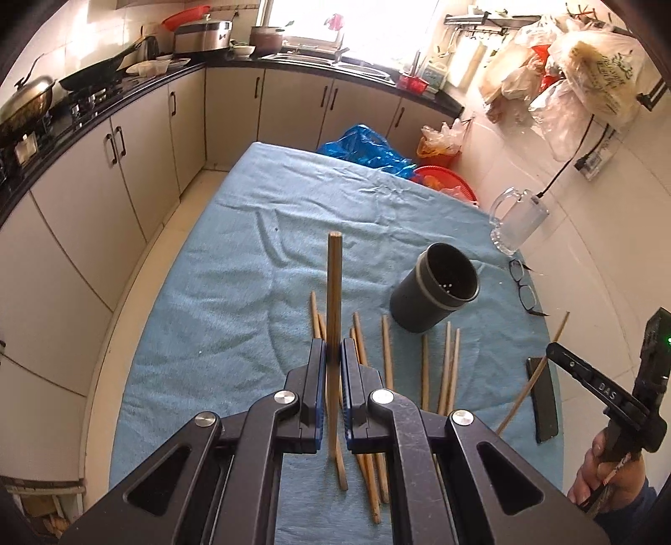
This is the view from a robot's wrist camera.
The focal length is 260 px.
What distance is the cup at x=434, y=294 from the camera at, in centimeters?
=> 26.4 cm, roughly.
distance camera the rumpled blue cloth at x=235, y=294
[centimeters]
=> Depth: 29.8 cm.
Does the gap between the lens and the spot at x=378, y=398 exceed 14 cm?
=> No
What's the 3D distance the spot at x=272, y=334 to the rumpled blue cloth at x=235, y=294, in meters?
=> Roughly 0.069 m in a straight line.
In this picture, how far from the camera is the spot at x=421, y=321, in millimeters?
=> Roughly 308 mm from the viewpoint.
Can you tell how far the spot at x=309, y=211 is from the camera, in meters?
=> Approximately 0.413 m.
